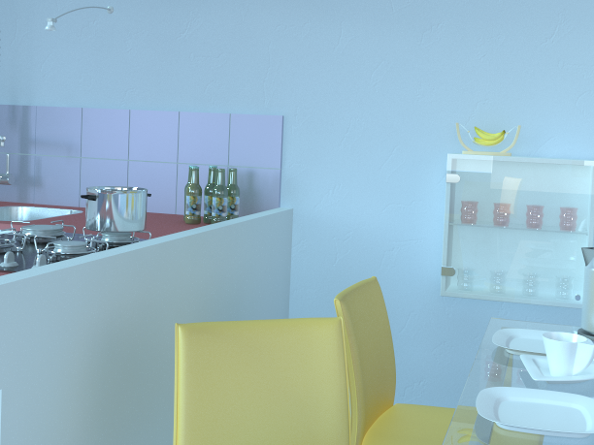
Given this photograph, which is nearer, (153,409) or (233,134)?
(153,409)

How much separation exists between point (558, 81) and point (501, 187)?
0.40 metres

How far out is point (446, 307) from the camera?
2882mm

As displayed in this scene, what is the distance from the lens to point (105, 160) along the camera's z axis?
125 inches

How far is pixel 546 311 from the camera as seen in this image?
9.14ft

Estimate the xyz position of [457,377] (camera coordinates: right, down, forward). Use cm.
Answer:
(54, 52, 289)

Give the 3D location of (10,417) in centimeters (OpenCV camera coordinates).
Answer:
(-49, 33, 151)

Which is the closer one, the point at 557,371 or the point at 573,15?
the point at 557,371

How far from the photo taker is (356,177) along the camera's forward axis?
293 cm

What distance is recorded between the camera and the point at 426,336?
2911 mm

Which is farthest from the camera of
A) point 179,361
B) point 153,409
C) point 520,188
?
point 520,188

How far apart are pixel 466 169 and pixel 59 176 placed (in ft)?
5.03

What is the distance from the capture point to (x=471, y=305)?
9.37 feet

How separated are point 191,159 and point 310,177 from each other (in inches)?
17.4

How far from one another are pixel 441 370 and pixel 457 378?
59mm

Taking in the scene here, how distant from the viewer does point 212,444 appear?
164 centimetres

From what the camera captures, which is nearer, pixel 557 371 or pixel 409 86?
pixel 557 371

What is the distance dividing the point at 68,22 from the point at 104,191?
1.27 meters

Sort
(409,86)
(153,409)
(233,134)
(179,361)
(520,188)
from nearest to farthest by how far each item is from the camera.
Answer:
(179,361) → (153,409) → (520,188) → (409,86) → (233,134)

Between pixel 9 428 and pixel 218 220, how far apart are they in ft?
4.49

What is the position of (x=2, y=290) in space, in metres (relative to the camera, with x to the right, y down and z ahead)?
(-0.49, 0.11, 1.46)

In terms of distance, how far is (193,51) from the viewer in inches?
121

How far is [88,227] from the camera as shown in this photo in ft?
7.26
